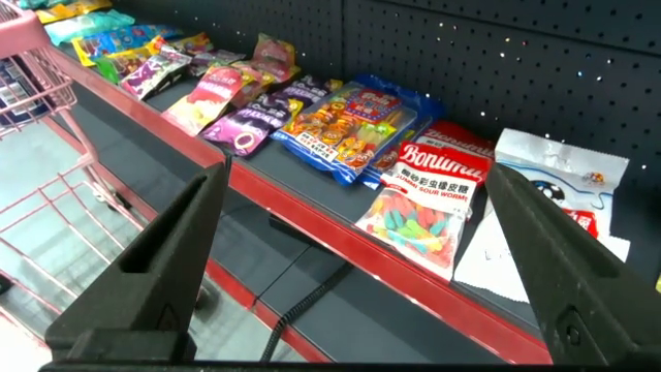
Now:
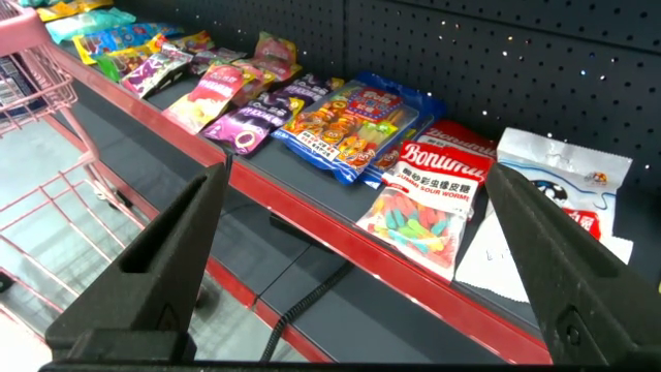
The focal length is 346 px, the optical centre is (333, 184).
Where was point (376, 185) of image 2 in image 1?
[375, 186]
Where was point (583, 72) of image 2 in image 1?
[579, 73]
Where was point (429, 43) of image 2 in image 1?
[427, 45]
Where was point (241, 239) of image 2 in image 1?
[240, 240]
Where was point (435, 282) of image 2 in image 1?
[434, 282]
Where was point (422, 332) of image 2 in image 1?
[422, 332]
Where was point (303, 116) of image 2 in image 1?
[302, 117]
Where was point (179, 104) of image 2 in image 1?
[178, 106]
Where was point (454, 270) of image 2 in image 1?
[453, 270]
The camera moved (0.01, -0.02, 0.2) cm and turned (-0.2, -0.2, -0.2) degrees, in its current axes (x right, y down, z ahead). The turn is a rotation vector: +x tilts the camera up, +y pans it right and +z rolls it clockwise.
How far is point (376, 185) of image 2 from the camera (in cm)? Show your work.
Same point in image 1: (375, 186)
Lens distortion: small
Corrected for the turn = (375, 186) rotated by (0.2, 0.2, 0.2) degrees = (376, 185)
Parallax in x = 376 − 376 = 0 px, too small to triangulate
Depth ≈ 47.9 cm
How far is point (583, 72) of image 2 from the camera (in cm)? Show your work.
Same point in image 1: (579, 73)
Lens distortion: small
Corrected for the turn = (579, 73) rotated by (0.2, 0.2, 0.2) degrees = (581, 72)
Parallax in x = 581 − 583 = -2 px, too small to triangulate
Depth ≈ 45.5 cm
